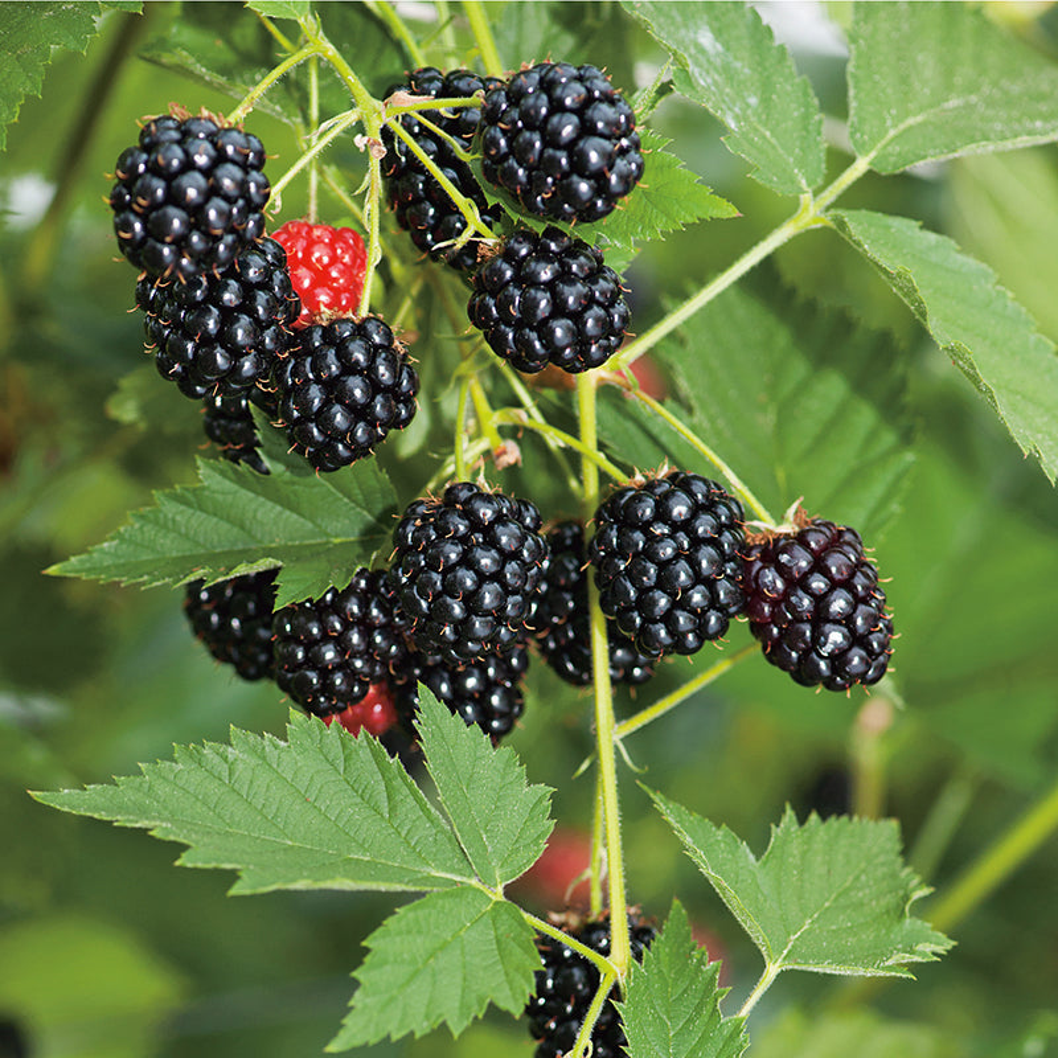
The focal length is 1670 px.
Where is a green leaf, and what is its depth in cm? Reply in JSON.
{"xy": [287, 811], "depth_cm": 23.9}
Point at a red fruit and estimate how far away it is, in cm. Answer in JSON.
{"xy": [324, 267], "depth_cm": 25.2}
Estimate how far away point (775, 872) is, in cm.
27.0
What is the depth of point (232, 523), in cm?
26.3
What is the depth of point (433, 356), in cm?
29.2
